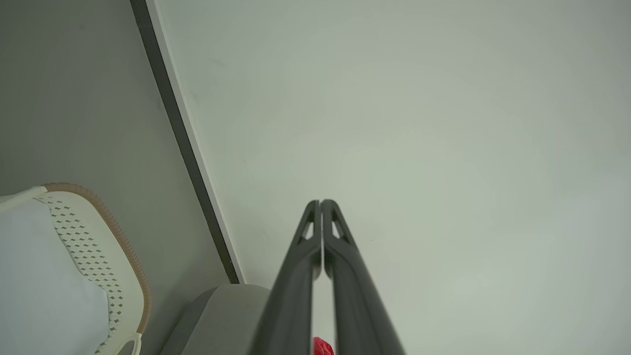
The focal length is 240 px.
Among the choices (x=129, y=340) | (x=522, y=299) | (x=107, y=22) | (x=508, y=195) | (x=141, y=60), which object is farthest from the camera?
(x=522, y=299)

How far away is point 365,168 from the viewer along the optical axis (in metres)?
0.744

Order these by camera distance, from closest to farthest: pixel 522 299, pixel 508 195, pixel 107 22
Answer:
1. pixel 107 22
2. pixel 508 195
3. pixel 522 299

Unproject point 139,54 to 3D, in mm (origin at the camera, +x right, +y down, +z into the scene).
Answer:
(-455, -343, 594)

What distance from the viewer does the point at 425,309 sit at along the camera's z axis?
1014 millimetres

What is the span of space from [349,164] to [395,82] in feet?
0.843

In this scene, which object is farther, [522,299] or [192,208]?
[522,299]

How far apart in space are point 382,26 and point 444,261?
2.624 feet

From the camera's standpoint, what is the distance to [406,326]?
1075 mm

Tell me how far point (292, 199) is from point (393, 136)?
376mm

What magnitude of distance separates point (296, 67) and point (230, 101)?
0.209 metres

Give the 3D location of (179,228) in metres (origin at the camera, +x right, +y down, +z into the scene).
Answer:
(-0.421, 0.121, 0.731)

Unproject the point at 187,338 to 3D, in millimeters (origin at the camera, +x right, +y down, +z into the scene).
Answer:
(-346, 402, 625)

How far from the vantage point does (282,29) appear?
58.9 centimetres

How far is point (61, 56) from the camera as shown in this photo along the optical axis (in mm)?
413

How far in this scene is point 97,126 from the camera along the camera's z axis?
1.600 ft

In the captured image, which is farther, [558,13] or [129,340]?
[558,13]

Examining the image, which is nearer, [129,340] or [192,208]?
[129,340]

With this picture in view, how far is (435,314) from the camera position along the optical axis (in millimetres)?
1027

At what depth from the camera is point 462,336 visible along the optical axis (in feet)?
3.554

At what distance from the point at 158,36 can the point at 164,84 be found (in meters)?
0.120

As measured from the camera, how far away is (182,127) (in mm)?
713

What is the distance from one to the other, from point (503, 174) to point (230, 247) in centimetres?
96.0
